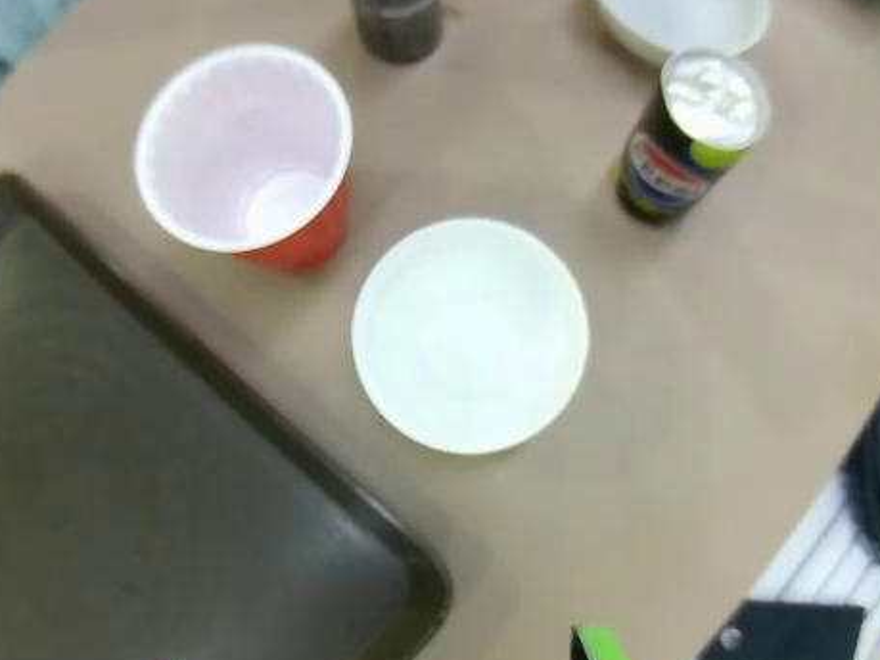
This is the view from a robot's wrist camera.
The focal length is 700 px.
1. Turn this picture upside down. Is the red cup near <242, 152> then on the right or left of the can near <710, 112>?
right
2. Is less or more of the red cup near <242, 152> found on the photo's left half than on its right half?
more
